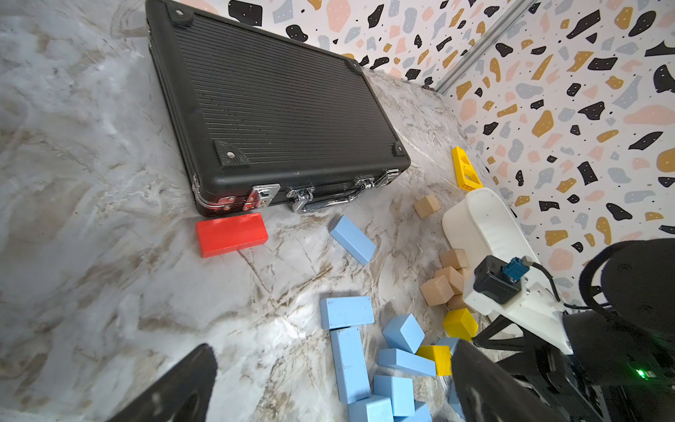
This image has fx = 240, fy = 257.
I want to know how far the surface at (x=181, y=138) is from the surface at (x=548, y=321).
~14.7 inches.
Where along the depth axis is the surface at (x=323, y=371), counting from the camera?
~9.2 inches.
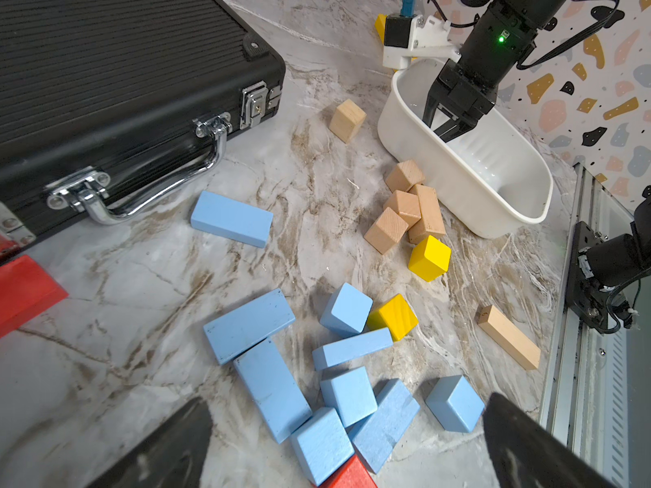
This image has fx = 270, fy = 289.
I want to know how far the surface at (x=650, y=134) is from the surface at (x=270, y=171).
~29.6 inches.
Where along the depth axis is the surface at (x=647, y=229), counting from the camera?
~12.9 inches.
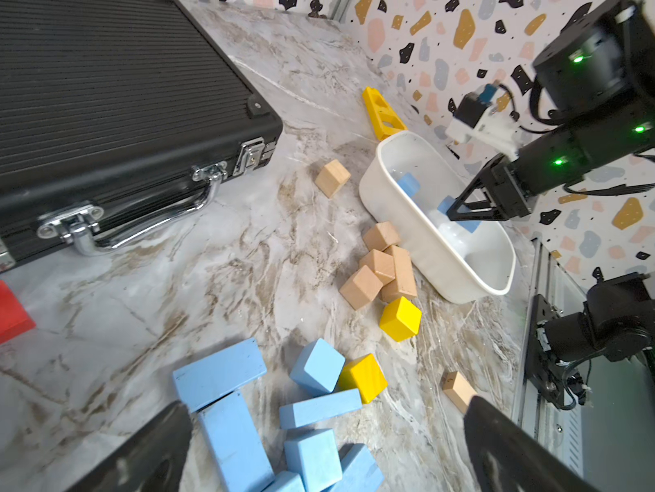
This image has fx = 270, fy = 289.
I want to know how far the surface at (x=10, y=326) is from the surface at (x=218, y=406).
~5.0 inches.
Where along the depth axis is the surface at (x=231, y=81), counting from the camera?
~11.1 inches.
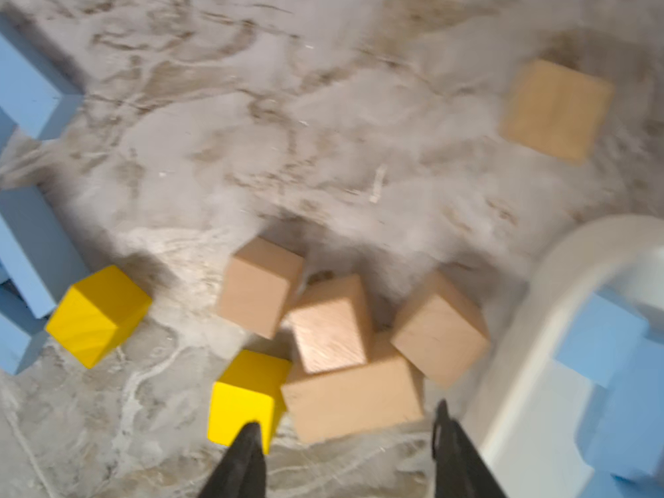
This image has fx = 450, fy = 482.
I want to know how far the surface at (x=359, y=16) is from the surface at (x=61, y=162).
~6.8 inches.
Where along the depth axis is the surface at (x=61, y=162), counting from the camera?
~9.5 inches.
